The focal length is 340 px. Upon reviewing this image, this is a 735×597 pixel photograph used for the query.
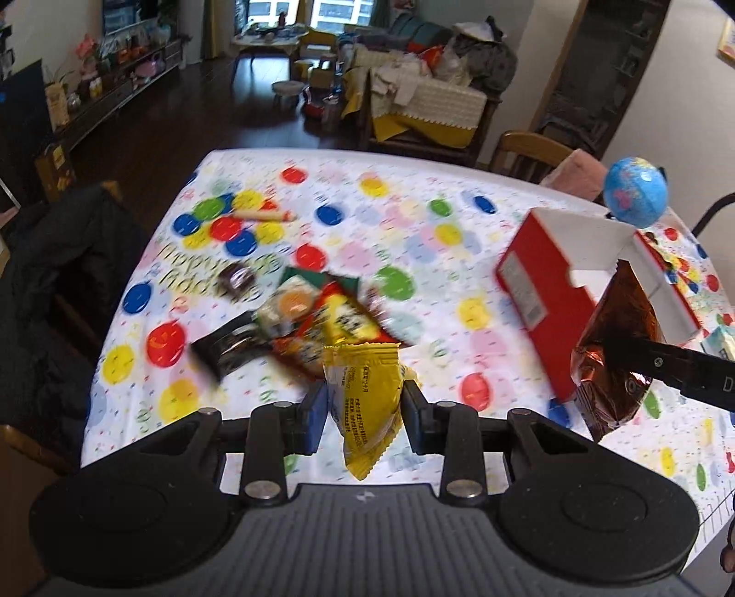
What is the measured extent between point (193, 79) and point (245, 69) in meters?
0.605

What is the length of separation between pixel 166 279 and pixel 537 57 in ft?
7.637

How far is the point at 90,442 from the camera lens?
0.220 m

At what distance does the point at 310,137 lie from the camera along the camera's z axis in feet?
6.968

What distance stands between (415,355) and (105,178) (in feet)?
7.196

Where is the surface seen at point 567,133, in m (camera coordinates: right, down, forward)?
(2.054, -1.753, 2.726)

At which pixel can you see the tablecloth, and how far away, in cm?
(414, 221), 48.2 cm

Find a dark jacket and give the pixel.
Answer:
(60, 285)

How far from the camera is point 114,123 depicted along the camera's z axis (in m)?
1.986

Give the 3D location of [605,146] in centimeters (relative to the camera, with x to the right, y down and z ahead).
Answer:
(211.7, -140.1, 223.0)

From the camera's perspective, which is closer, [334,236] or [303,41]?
[334,236]

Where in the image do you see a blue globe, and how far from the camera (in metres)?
[636,191], 0.432 metres

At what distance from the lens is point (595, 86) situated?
8.198 feet

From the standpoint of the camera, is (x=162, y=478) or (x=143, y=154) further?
(x=143, y=154)

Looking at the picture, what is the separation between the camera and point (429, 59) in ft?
6.052

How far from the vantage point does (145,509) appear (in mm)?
46

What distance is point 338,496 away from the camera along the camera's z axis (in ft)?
0.192

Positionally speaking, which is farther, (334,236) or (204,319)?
(334,236)

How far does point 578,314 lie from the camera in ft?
1.016

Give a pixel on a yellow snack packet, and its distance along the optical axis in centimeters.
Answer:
[363,395], 12.6 centimeters

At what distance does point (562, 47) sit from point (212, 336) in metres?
2.450

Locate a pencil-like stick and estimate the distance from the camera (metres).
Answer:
(264,215), 0.425 metres
